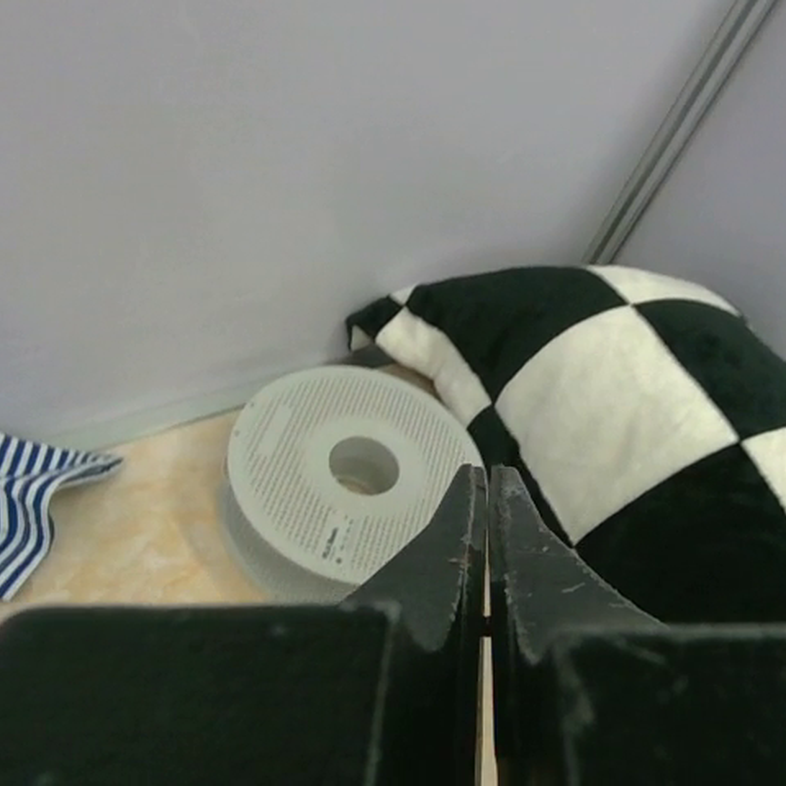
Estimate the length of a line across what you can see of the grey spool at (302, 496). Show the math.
Actual size ≈ 19.4 cm
Endpoints: (239, 560), (413, 387)
Apparent size = sqrt((413 - 239)^2 + (560 - 387)^2) = 245 px
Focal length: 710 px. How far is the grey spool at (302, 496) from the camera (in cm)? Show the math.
Distance = focal length * actual size / apparent size = 710 * 19.4 / 245 = 56.2 cm
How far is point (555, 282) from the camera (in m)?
0.623
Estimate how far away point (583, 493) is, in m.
0.542
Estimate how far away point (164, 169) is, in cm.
45.0
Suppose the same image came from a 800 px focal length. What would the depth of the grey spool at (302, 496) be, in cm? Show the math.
Distance = focal length * actual size / apparent size = 800 * 19.4 / 245 = 63.3 cm
